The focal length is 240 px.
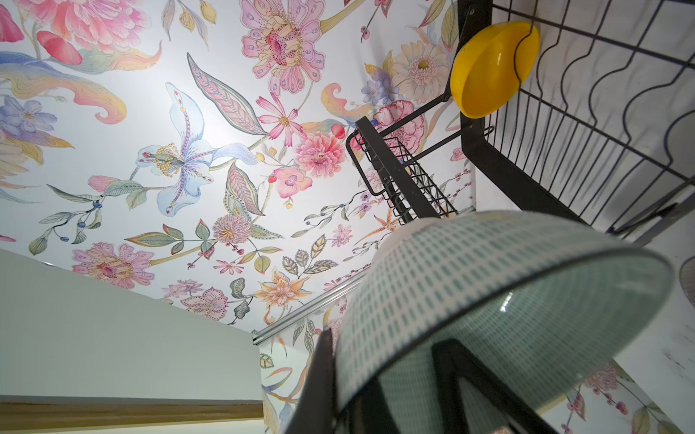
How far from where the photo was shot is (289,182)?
0.577 meters

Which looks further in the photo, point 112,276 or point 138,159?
point 112,276

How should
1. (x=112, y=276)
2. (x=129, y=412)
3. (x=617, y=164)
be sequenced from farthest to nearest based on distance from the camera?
(x=129, y=412)
(x=112, y=276)
(x=617, y=164)

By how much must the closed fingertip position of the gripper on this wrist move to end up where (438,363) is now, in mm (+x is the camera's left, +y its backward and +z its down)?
(-52, -29, 24)

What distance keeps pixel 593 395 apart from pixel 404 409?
762 mm

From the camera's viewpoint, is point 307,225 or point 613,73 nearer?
point 613,73

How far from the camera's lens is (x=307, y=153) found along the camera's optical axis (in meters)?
0.542

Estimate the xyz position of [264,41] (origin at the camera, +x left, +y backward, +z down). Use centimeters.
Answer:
(11.8, -39.1, -24.8)

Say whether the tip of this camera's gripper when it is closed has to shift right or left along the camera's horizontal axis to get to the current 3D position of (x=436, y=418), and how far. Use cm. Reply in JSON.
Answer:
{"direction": "right", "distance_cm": 4.7}

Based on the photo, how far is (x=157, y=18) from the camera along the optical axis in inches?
13.21

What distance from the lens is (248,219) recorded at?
23.94 inches

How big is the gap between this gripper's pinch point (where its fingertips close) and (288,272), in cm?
73.2

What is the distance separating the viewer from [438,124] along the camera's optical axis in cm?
59.3

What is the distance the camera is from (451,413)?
112 mm

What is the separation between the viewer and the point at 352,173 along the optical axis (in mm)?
618

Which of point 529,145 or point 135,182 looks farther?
point 135,182

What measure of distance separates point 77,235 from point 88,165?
0.173m

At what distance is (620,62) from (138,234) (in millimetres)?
794

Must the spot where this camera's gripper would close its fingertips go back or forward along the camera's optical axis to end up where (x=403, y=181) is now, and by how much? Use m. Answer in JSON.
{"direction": "forward", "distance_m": 0.173}

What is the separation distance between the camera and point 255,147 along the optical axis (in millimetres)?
497

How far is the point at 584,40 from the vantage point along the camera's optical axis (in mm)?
245

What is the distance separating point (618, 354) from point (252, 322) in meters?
0.989

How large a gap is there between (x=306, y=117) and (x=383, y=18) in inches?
8.27

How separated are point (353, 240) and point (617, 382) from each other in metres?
0.674

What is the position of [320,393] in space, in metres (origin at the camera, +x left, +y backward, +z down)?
(0.005, -0.064, 0.046)

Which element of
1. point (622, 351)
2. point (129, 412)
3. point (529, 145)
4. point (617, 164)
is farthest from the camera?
point (129, 412)

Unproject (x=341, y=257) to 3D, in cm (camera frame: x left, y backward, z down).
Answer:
(-1.1, -82.8, 16.1)
